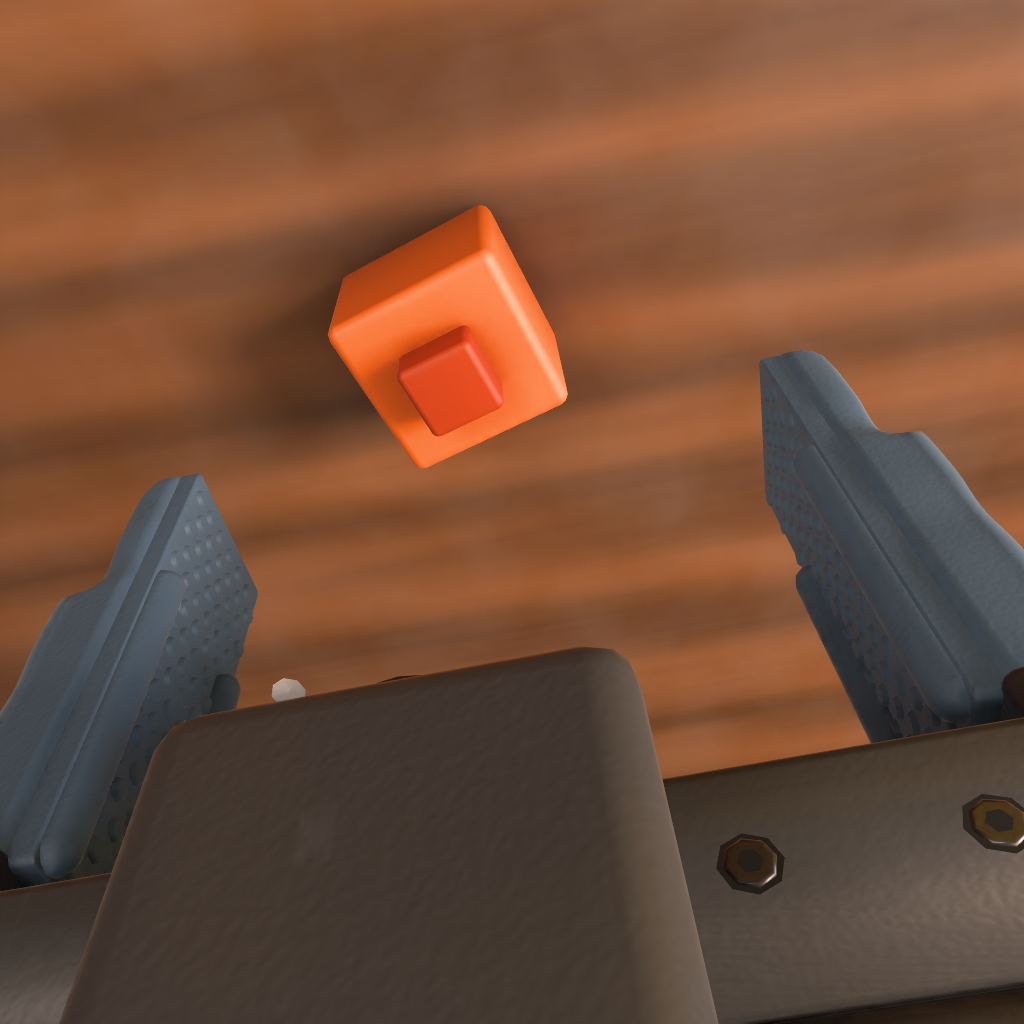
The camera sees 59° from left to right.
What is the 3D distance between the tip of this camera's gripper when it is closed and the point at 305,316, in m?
0.12

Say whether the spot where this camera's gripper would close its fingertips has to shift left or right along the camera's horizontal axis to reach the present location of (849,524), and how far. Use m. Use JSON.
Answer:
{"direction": "right", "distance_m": 0.045}

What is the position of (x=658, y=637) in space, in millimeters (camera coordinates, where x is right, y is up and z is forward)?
(55, -47, 336)

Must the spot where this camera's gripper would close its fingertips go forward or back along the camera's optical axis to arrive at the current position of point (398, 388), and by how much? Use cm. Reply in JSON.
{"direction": "forward", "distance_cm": 6.8}

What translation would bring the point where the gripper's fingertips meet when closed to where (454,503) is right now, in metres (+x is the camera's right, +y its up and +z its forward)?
(-0.015, -0.002, 0.138)

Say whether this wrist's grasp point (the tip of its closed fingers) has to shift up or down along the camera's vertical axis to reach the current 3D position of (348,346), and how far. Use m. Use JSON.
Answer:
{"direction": "up", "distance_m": 0.035}

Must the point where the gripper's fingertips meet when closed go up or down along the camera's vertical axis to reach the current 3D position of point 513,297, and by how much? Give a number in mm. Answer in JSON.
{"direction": "up", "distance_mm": 46}

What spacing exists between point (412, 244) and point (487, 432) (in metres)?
0.05

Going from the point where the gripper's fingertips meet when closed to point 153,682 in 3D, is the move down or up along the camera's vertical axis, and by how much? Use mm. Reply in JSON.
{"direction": "down", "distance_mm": 28}

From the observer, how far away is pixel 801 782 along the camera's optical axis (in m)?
0.07

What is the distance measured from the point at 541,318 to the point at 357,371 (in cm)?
5.5

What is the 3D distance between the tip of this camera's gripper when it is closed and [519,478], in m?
0.13

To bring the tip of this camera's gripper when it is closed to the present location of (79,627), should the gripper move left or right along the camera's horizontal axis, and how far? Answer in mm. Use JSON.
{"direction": "left", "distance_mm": 55}

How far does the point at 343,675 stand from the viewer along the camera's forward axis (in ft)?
1.11

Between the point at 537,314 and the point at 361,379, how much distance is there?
5.1 cm

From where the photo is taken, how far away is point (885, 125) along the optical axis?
23.5 cm

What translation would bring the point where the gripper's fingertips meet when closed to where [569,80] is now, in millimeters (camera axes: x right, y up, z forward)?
(18, 103, 66)

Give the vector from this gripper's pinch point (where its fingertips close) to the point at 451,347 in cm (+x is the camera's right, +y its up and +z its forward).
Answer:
(-1.0, 3.3, 5.1)

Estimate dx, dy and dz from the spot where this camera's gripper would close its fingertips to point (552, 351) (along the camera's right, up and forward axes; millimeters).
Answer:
(14, 37, 80)

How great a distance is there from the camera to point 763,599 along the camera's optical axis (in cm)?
32.7
